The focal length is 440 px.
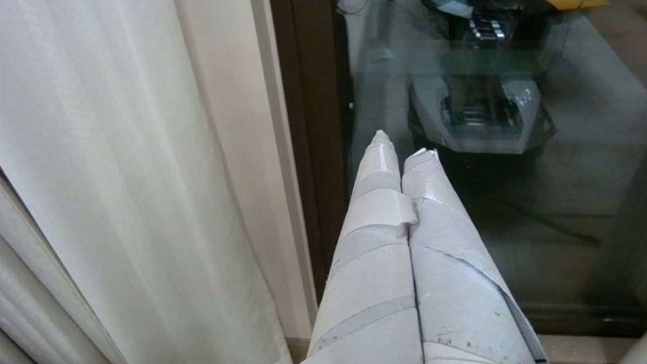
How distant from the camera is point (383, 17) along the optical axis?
0.75m

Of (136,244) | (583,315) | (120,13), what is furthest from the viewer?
(583,315)

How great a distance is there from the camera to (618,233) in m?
0.98

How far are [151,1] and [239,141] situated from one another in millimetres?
288

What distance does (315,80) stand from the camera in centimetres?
81.9

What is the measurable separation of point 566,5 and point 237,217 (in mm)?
696

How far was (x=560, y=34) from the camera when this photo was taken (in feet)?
2.37

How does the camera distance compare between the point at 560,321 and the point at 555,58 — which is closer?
the point at 555,58

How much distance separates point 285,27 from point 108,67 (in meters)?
0.28

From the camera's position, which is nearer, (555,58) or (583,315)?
(555,58)

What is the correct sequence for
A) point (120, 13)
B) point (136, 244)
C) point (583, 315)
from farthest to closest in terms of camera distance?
point (583, 315)
point (136, 244)
point (120, 13)

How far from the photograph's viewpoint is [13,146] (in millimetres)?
607

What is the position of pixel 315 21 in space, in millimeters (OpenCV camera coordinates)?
(-11, -269, 749)

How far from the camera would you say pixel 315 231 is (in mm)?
1071

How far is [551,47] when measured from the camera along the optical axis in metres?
0.74

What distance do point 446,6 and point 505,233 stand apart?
578mm

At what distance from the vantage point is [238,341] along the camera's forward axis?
107.2cm

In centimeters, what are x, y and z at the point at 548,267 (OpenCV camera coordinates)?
(59.4, 22.5, 109.4)

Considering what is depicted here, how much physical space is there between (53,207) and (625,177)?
106.2cm

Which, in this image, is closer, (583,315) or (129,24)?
(129,24)

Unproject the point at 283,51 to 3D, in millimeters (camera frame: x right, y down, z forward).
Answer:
(-66, -230, 790)

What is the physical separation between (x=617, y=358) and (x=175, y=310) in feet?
3.88

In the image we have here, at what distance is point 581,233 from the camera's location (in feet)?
3.29
